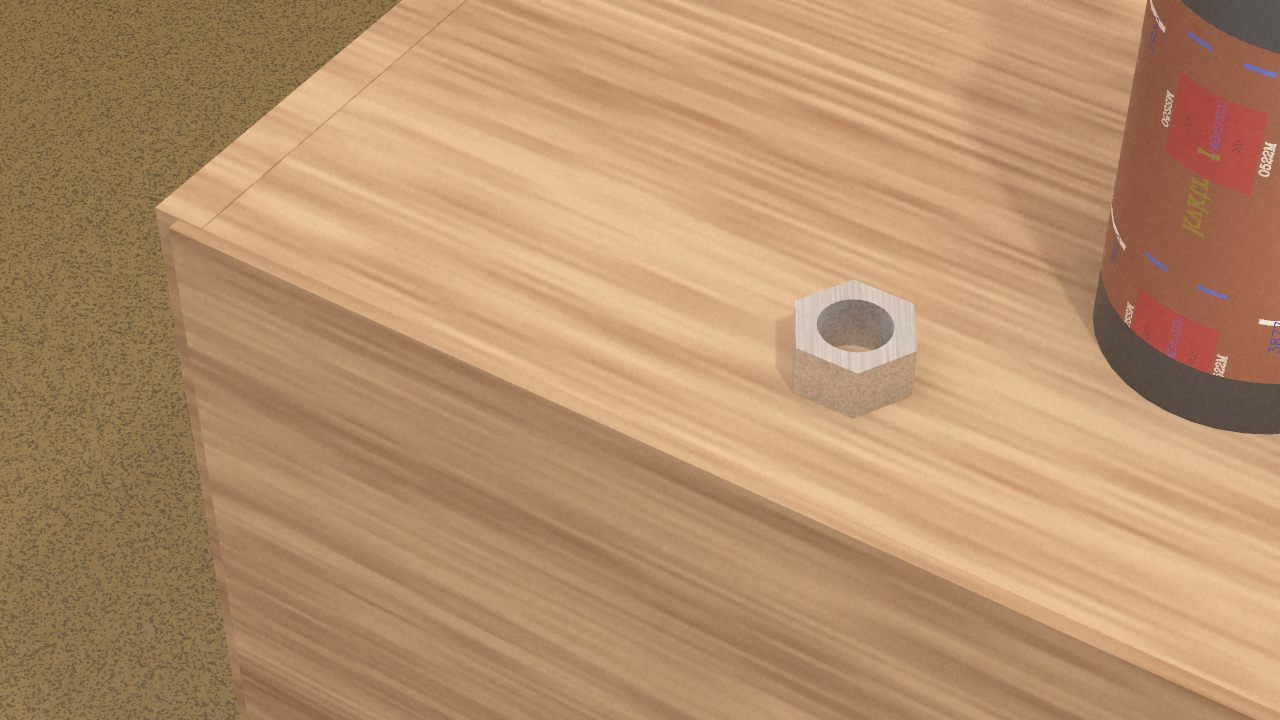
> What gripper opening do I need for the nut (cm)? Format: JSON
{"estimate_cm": 2.6}
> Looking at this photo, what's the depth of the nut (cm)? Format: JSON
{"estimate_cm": 55.3}
